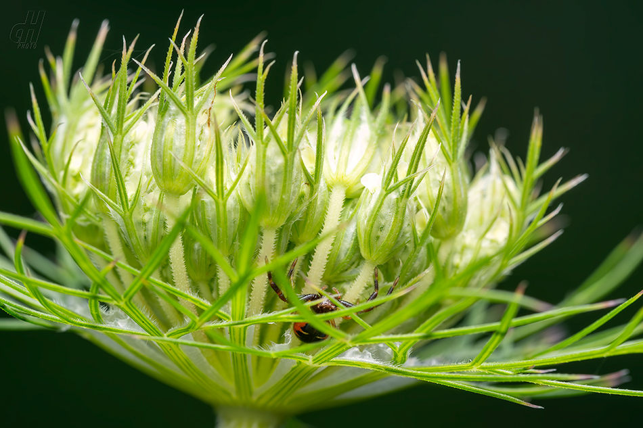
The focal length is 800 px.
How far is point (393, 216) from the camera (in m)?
0.057
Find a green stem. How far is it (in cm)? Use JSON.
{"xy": [177, 252], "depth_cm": 5.8}
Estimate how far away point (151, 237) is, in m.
0.058
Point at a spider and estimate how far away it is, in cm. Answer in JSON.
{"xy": [323, 306], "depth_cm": 6.2}
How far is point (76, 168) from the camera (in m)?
0.066
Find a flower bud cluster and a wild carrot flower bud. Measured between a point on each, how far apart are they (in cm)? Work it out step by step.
Flower bud cluster: pixel (278, 206), depth ≈ 5.5 cm
Wild carrot flower bud: pixel (482, 219), depth ≈ 7.0 cm
Offset in the image plane ≈ 1.7 cm
Depth offset = 7.0 − 5.5 = 1.5 cm
Straight-line distance = √(offset in the image plane² + depth offset²) = √(1.7² + 1.5²) = 2.3 cm
